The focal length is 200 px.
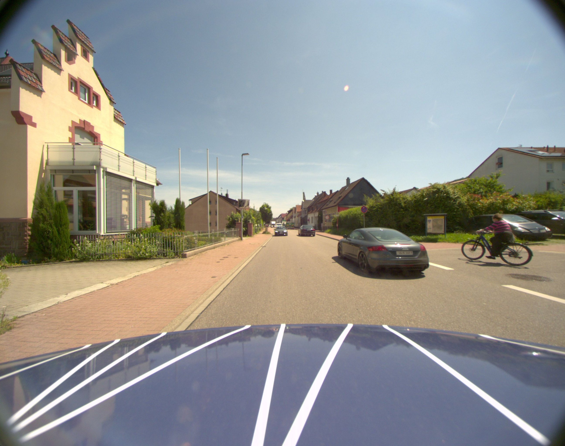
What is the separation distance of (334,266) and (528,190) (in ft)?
140

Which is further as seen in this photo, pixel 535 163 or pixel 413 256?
pixel 535 163

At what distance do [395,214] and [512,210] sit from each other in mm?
7725

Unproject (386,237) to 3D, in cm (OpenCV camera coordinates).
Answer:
(289, 35, 559)

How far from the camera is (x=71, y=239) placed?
31.7ft

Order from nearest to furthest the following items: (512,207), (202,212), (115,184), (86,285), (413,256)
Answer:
(413,256) → (86,285) → (115,184) → (512,207) → (202,212)

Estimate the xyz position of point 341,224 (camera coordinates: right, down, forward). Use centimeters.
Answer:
(794, -12, 2739)

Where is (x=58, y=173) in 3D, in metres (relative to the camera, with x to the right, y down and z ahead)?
(-11.04, -2.52, 9.74)

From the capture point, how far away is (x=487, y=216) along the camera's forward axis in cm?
1499

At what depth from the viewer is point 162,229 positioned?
1094 centimetres

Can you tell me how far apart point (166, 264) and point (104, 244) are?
3.74m

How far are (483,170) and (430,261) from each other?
48.8 metres

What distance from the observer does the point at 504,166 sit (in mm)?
33682

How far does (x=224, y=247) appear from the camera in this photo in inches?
540

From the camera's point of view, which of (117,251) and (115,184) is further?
(115,184)

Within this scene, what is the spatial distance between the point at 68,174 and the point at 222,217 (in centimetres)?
4132

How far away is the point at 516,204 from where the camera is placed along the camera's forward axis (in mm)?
14695

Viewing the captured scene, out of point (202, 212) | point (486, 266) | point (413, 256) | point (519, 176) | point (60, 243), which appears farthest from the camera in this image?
point (202, 212)

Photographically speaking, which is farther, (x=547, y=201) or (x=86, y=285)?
(x=547, y=201)

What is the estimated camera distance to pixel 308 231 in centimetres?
2387

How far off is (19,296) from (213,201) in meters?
48.1

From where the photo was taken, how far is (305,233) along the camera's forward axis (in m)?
23.9

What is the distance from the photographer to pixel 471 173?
39.4m
